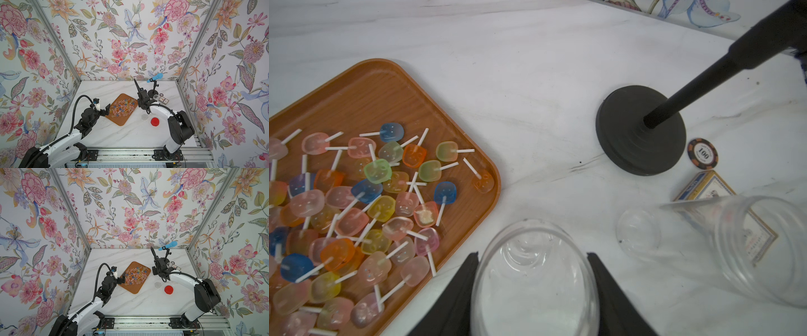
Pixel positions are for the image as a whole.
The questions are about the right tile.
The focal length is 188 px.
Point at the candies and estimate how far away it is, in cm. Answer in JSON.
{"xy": [352, 224], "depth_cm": 17.7}
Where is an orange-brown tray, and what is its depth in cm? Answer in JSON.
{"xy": [370, 87], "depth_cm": 21.7}
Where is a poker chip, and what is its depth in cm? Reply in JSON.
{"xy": [702, 153], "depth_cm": 24.4}
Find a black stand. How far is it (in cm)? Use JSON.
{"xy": [640, 131], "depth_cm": 22.4}
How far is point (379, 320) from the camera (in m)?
0.16
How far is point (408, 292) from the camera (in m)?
0.17
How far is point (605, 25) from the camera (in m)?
0.29
